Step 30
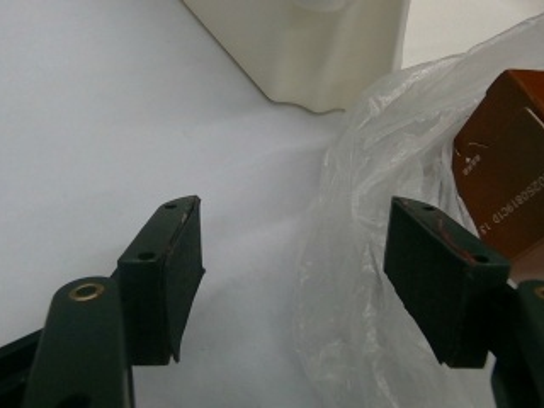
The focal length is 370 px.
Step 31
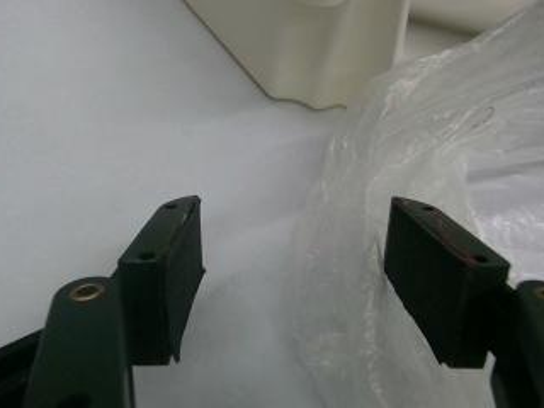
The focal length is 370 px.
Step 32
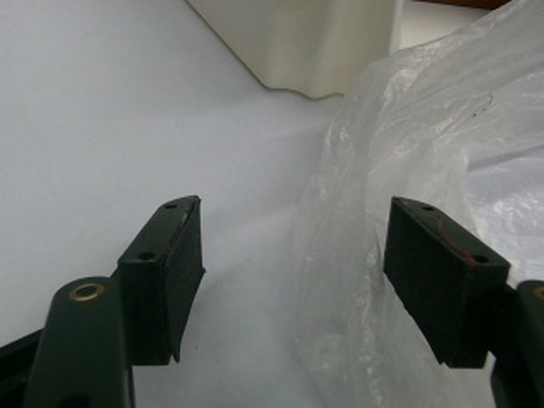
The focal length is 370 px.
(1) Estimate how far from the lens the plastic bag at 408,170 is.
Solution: 13.3cm.
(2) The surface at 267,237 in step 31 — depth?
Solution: It's about 12.8cm away.
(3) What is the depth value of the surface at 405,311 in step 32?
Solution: Maybe 9.4cm.
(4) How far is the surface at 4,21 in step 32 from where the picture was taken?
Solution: It's 18.0cm away.
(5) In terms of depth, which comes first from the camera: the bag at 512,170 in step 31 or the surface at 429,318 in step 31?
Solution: The surface at 429,318 in step 31, by the look of it.
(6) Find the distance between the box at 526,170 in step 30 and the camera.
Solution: Depth: 9.5cm.
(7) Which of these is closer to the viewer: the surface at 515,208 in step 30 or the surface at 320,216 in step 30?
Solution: the surface at 515,208 in step 30
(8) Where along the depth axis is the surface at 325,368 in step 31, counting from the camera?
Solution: Somewhere near 10.3cm.
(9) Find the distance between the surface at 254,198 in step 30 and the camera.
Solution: Approximately 14.0cm.
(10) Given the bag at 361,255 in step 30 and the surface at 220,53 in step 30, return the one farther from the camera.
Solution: It's the surface at 220,53 in step 30.
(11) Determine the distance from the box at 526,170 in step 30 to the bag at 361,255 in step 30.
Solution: 4.8cm
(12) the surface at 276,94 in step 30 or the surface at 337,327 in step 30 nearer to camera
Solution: The surface at 337,327 in step 30.
